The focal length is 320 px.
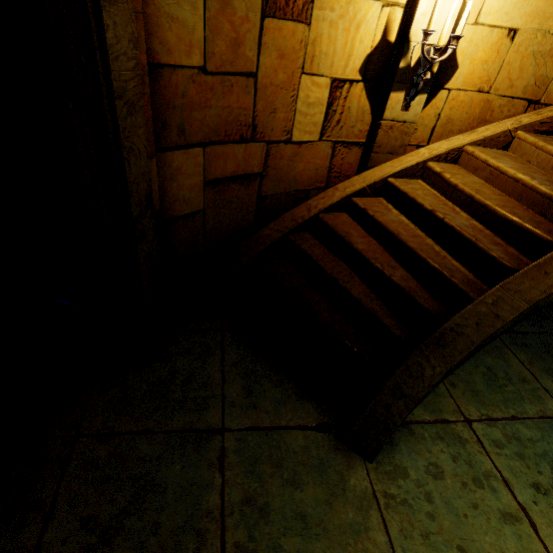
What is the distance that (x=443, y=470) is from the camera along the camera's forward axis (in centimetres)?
259

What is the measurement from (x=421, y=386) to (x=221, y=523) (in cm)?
176

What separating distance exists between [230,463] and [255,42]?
3.52 metres

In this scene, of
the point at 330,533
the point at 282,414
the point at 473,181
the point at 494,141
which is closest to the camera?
the point at 330,533

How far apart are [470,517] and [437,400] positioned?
0.97 m

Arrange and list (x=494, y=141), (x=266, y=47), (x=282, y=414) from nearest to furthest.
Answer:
(x=282, y=414) → (x=266, y=47) → (x=494, y=141)

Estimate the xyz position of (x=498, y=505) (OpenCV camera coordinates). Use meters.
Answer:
(1.67, 1.73, 2.44)

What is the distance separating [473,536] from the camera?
225 cm

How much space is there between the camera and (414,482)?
248cm

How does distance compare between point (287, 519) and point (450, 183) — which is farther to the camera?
point (450, 183)

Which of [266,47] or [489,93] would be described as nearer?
[266,47]

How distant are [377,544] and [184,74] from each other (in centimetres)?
372

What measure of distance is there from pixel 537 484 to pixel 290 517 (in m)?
2.05

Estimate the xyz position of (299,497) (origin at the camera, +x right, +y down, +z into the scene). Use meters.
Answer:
(0.16, 1.60, 2.26)

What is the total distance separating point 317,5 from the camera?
3.03m

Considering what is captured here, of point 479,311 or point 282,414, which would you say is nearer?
point 479,311

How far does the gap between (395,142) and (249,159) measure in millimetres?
1887

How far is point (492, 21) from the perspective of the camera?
3596 mm

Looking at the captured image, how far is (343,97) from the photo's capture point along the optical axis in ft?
12.1

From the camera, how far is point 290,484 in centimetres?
232

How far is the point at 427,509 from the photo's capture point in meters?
2.34

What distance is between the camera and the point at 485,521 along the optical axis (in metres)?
2.34

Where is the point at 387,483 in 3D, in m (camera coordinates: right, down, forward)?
(0.85, 1.59, 2.44)
